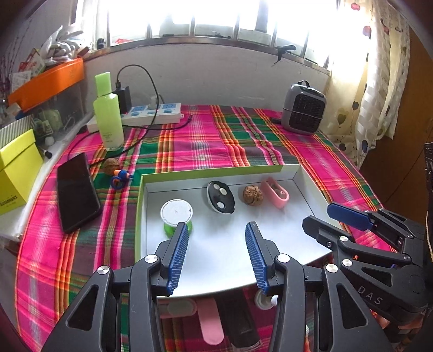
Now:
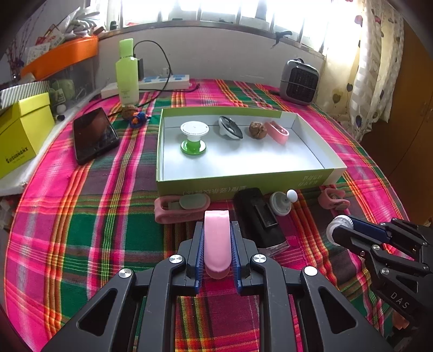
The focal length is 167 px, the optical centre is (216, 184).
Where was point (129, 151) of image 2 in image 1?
[112, 225]
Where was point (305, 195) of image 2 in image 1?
hidden
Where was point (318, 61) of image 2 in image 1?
[322, 78]
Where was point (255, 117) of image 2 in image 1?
[251, 175]
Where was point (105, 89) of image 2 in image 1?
[91, 122]
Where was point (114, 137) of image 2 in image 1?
[96, 204]
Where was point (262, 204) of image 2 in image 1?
[245, 308]
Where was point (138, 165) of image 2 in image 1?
[122, 247]
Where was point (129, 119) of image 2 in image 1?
[110, 176]
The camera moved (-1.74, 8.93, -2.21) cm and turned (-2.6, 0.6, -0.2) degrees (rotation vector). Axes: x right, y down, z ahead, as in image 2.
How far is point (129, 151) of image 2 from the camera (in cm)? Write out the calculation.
In image 1: (112, 225)
Lens distortion: too large to triangulate
Estimated depth: about 20.4 cm
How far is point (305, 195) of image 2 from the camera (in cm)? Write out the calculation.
In image 1: hidden, so can't triangulate
Estimated depth: about 18.5 cm
